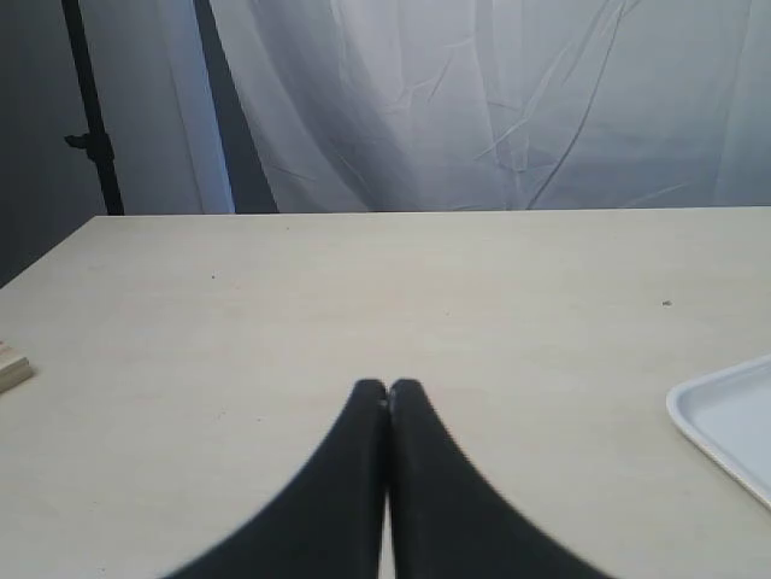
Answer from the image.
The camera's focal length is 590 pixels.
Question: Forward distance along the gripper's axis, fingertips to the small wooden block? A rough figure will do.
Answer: Roughly 28 cm.

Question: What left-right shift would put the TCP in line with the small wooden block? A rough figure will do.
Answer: For the small wooden block: 27 cm to the left.

